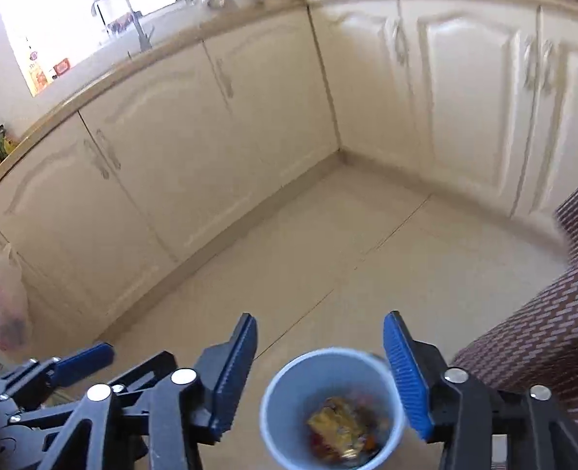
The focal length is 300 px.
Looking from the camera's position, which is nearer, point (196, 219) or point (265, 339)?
point (265, 339)

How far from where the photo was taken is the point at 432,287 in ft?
2.677

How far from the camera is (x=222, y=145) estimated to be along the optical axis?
0.993 metres

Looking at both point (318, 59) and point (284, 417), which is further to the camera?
point (318, 59)

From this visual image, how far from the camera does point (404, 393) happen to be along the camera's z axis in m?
0.080

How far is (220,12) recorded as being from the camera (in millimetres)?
1200

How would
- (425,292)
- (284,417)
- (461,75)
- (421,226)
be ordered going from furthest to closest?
1. (421,226)
2. (425,292)
3. (461,75)
4. (284,417)

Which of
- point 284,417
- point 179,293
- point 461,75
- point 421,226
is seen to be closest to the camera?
point 284,417

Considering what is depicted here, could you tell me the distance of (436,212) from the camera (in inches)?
39.86

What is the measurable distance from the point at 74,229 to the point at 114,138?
0.308 metres

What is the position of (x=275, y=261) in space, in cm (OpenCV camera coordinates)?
(-5.0, 9.4, 108.1)

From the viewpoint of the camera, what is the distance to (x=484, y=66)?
0.573 metres

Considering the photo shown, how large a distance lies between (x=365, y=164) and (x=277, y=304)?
74.0 centimetres

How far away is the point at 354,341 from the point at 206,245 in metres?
0.661

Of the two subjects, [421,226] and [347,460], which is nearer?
[347,460]

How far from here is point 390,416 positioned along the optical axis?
1.811 feet

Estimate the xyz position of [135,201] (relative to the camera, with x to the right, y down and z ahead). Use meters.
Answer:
(-0.499, -0.109, 0.880)

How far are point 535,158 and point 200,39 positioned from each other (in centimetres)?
104.7

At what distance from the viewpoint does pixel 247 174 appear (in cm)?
110.8

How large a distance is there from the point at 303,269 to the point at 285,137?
0.516m

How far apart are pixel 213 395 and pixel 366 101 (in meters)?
1.144

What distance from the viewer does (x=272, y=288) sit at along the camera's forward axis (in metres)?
0.997

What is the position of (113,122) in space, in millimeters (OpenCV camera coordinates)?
(-521, -327, 729)
